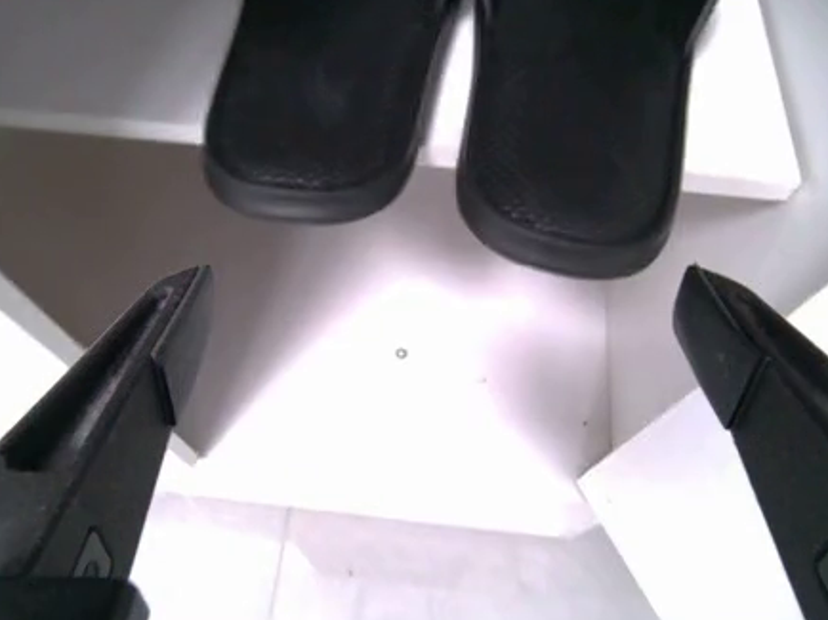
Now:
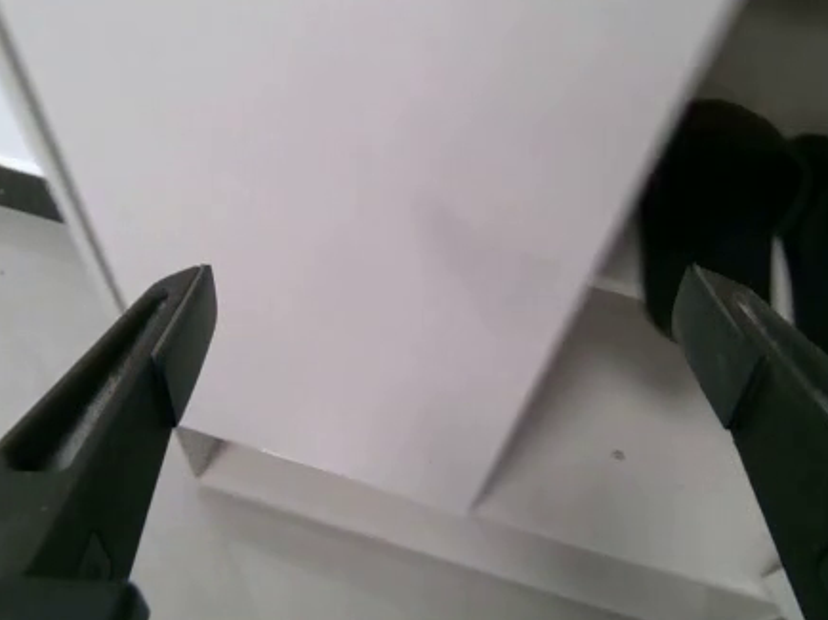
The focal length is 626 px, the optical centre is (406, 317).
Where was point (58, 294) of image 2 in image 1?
out of view
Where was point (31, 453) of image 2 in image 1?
on the gripper
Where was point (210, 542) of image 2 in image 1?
out of view
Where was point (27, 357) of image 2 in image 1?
out of view
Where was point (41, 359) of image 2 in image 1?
out of view
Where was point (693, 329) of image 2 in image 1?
on the gripper
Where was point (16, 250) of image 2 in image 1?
out of view
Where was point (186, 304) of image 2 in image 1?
on the gripper
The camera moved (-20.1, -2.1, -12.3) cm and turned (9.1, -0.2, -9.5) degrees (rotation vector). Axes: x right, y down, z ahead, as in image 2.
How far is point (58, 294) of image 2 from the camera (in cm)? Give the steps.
In image 1: out of view, so can't triangulate
Depth ≈ 78.7 cm
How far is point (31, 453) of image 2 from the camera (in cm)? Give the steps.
In image 1: it moves with the camera, so can't triangulate
Depth ≈ 7.8 cm
